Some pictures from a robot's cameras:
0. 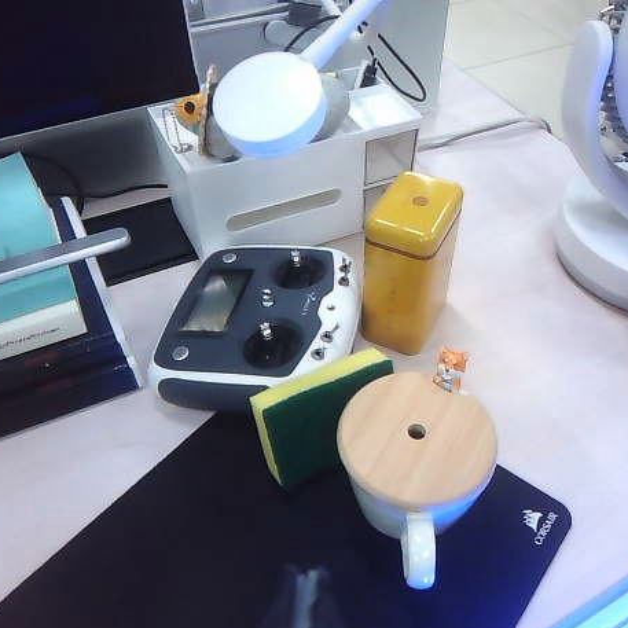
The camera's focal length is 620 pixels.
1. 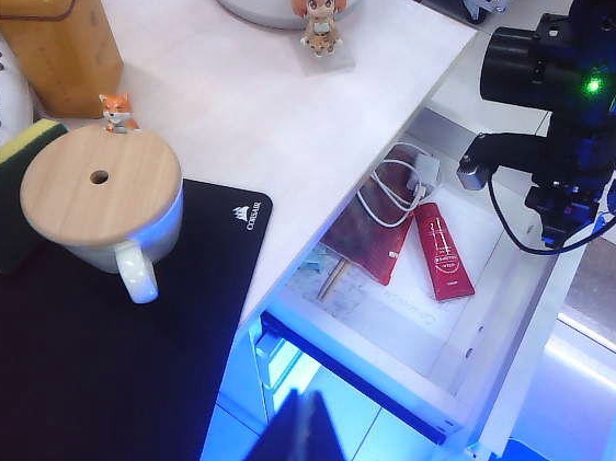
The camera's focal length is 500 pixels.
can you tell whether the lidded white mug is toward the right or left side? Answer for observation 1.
left

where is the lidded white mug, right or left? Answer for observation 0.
right

